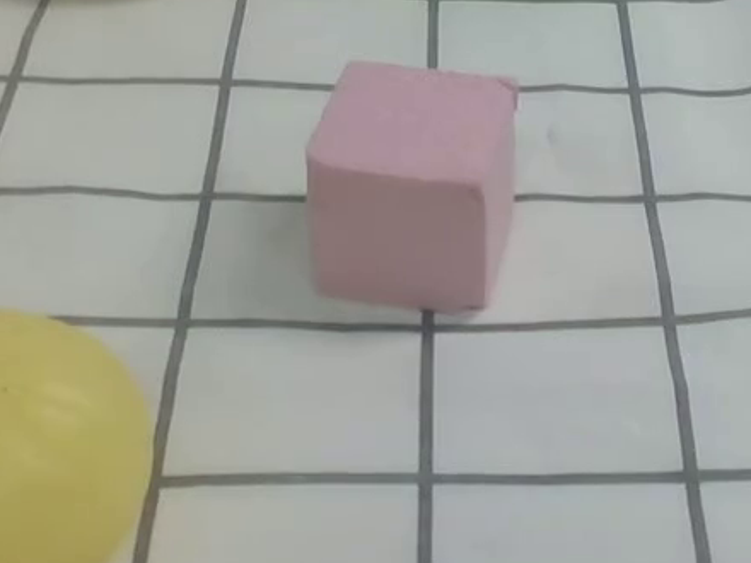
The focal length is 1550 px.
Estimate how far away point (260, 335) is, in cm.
30.3
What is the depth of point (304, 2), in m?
0.39
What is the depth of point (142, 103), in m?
0.36
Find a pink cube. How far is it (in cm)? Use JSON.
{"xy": [412, 140], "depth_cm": 29.5}
